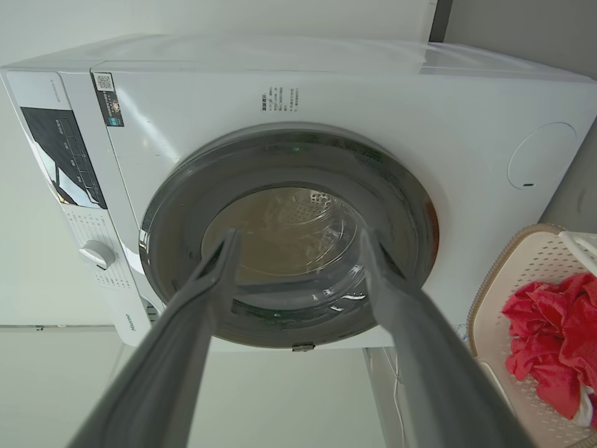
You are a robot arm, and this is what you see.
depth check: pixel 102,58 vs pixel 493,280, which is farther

Pixel 493,280

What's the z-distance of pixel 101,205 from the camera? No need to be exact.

468 mm

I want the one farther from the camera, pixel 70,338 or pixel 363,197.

Pixel 70,338

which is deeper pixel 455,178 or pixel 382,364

Pixel 382,364

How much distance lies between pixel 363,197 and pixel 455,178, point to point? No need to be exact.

154 mm

